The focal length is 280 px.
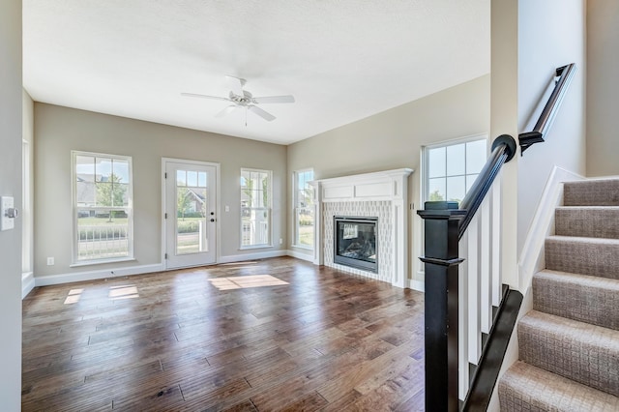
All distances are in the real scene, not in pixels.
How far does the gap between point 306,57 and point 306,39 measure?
316 mm

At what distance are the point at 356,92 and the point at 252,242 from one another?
3959mm

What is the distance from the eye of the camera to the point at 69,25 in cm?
238

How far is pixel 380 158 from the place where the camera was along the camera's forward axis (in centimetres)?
455

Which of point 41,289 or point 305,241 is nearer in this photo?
point 41,289

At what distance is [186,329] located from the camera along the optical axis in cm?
266

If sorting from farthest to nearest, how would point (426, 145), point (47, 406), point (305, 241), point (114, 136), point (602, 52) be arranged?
1. point (305, 241)
2. point (114, 136)
3. point (426, 145)
4. point (602, 52)
5. point (47, 406)

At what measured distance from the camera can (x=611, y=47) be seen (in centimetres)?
250

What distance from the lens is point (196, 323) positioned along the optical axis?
2.79 meters

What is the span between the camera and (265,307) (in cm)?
324

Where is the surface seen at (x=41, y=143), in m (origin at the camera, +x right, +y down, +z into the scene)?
(-4.00, -0.93, 4.14)

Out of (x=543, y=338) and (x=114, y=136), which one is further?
(x=114, y=136)

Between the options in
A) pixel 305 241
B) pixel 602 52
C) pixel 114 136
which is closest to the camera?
pixel 602 52

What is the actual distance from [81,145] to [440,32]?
5217 millimetres

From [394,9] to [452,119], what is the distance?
1.86 meters

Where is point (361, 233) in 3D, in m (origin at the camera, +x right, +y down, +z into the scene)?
(0.92, 0.49, 4.93)

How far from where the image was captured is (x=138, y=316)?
117 inches

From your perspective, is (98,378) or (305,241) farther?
(305,241)

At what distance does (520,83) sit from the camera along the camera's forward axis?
1.48 m

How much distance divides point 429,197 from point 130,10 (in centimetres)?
385

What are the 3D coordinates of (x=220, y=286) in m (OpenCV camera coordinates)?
(-1.31, 1.18, 4.07)

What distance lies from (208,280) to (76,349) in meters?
2.12

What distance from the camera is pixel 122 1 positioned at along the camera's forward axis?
211cm
